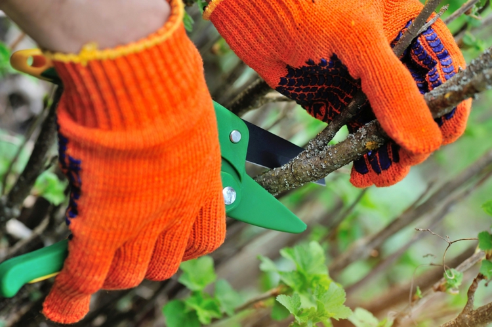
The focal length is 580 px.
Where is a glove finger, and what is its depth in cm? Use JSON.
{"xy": [394, 96], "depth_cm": 27.1}
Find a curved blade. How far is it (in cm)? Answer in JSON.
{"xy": [271, 149], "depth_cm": 34.7}
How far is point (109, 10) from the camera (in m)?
0.257
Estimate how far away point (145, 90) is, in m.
0.258
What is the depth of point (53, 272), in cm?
27.6
